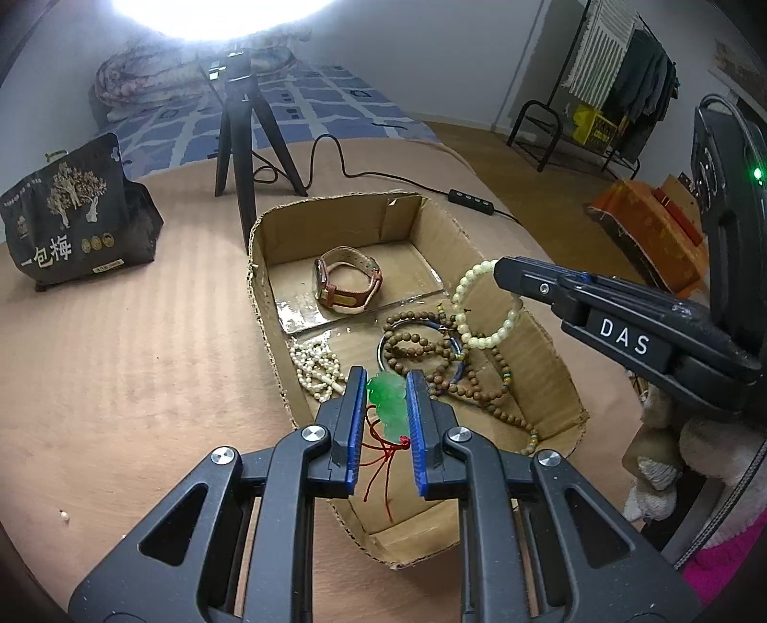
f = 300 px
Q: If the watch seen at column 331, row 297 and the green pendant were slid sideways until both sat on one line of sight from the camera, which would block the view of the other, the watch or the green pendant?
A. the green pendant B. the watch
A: A.
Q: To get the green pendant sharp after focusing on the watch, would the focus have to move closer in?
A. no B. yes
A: B.
